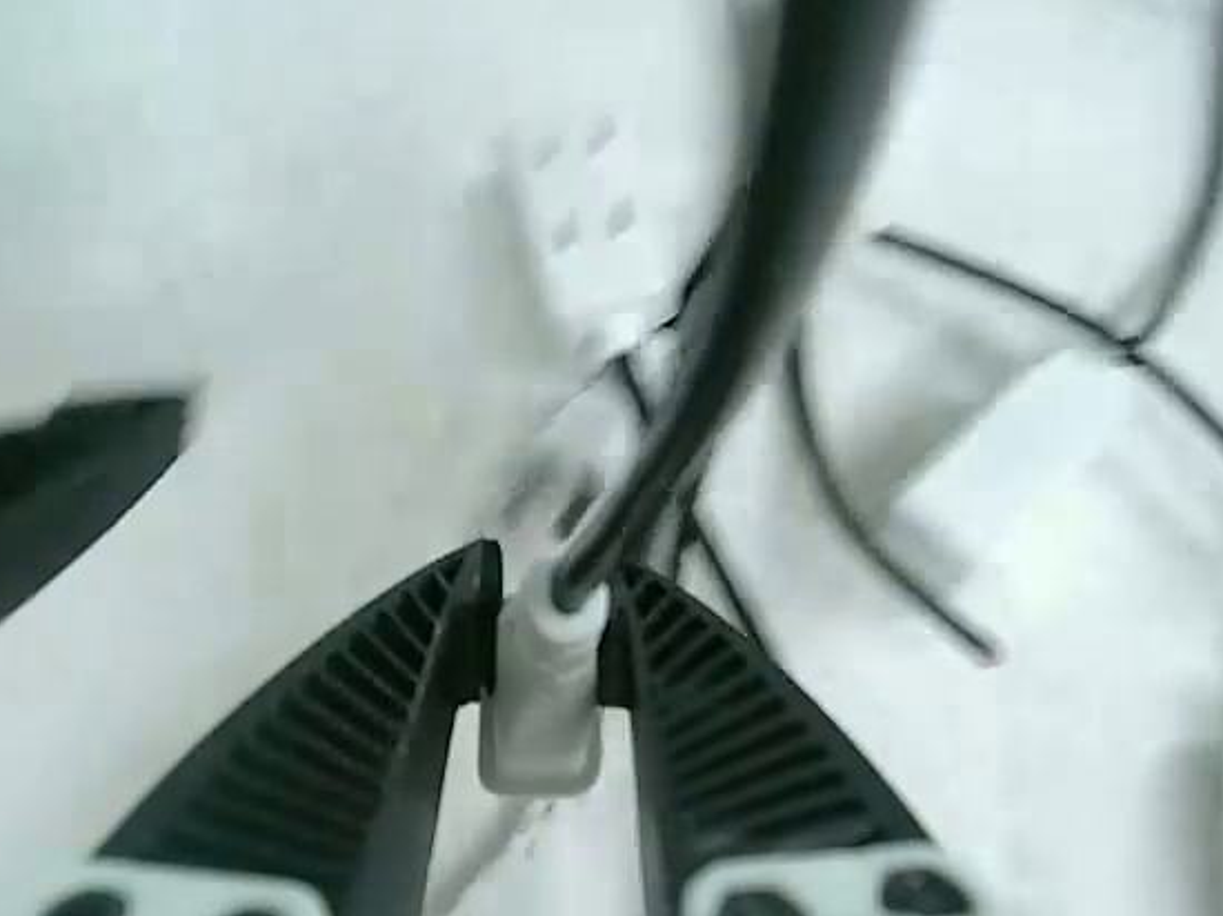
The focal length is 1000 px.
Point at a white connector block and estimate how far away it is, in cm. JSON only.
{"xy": [952, 516], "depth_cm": 18.2}
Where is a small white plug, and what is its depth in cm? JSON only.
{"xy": [541, 745], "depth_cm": 13.0}
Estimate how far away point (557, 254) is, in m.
0.210
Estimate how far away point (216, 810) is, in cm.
8.6
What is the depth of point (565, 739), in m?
0.129
